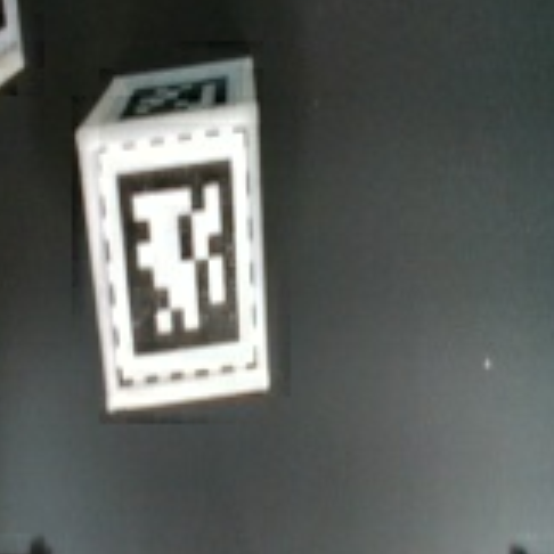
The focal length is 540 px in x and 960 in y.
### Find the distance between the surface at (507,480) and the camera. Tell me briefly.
The camera is 14.8 centimetres from the surface at (507,480).

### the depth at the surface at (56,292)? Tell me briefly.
The surface at (56,292) sits about 12.7 centimetres away.

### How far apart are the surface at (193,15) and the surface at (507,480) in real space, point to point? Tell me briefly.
Somewhere around 10.5 centimetres.

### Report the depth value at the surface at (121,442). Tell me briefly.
Looks like 13.6 centimetres.

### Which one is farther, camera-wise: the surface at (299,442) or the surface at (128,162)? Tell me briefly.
The surface at (299,442) is farther.

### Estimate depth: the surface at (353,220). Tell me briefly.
Close to 13.0 centimetres.

